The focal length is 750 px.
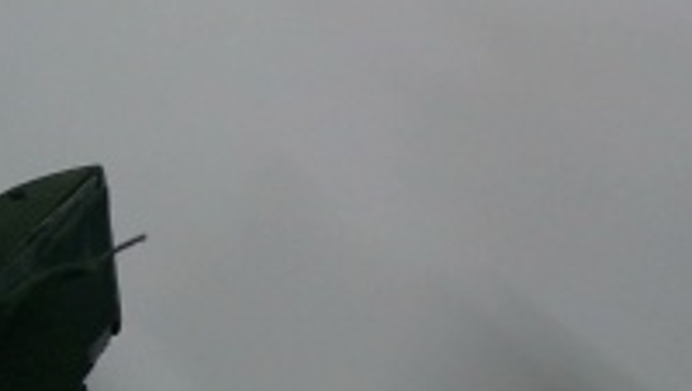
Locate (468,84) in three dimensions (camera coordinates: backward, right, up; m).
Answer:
(-0.177, 0.029, 0.026)

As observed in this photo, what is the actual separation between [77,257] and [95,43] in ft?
0.45

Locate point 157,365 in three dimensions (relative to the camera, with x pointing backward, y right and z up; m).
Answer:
(-0.155, -0.038, -0.034)

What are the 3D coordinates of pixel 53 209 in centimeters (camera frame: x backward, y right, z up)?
(-8.2, -3.1, -0.1)

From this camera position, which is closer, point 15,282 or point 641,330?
point 15,282

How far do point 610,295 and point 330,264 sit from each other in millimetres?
57

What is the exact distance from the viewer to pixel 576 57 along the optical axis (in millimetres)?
176

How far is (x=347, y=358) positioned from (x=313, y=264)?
22mm

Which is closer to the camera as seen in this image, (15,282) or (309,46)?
(15,282)

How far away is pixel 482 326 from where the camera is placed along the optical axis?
0.15m

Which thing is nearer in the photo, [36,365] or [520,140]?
[36,365]

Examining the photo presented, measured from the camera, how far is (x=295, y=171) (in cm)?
17.2

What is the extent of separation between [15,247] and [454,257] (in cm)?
9.8

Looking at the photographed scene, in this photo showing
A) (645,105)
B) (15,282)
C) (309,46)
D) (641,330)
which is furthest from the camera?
(309,46)

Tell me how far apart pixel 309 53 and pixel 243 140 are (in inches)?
1.14

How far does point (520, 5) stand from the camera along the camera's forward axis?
18.6 cm

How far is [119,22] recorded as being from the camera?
8.16 inches

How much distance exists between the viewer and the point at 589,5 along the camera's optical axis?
182 mm

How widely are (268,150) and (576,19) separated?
3.23 inches

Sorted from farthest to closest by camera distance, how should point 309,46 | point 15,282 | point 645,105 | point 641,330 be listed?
1. point 309,46
2. point 645,105
3. point 641,330
4. point 15,282

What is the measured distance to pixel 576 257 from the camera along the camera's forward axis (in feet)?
0.49

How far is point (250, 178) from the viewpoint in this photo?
0.17 meters

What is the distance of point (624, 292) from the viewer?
0.476ft
